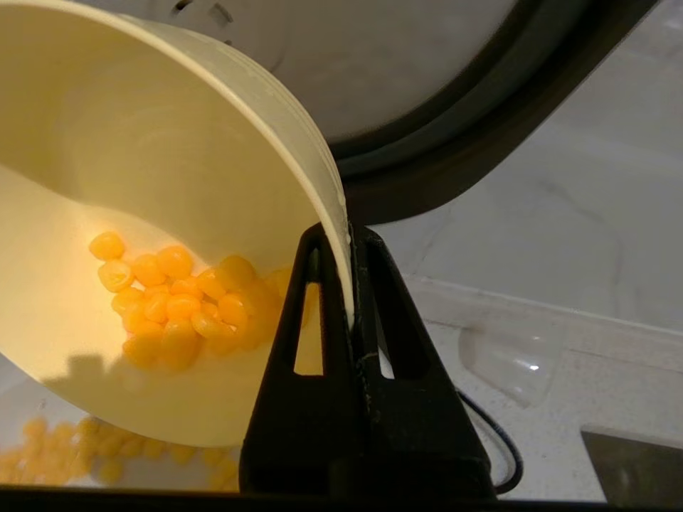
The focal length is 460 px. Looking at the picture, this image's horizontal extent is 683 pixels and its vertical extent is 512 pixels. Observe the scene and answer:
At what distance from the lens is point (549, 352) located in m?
0.47

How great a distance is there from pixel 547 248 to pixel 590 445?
17.5 cm

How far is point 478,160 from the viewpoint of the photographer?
0.629 ft

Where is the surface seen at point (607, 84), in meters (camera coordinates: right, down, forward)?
(0.186, -0.120, 0.338)

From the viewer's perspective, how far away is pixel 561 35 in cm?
15.8

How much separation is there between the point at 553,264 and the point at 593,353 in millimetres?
129

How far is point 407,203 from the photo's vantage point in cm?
22.6

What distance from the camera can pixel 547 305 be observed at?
465 mm

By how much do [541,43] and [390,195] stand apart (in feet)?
0.28

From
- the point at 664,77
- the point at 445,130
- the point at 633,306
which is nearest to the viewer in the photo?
the point at 445,130

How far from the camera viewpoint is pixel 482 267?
44.7 centimetres

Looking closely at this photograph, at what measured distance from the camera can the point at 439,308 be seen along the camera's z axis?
46.0 cm

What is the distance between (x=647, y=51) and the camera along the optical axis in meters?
0.32

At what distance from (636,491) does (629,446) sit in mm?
39

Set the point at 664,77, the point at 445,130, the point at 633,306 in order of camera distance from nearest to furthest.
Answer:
the point at 445,130 → the point at 664,77 → the point at 633,306

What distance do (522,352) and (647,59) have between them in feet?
0.86

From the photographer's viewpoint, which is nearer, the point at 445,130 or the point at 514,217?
the point at 445,130

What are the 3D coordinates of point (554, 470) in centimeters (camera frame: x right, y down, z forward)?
(17.3, 17.5, 38.8)

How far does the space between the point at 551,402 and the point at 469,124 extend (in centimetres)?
34.5

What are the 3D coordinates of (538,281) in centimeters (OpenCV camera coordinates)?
(18.5, 2.4, 45.0)

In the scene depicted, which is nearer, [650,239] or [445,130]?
[445,130]

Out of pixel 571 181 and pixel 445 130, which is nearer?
pixel 445 130

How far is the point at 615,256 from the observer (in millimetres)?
424
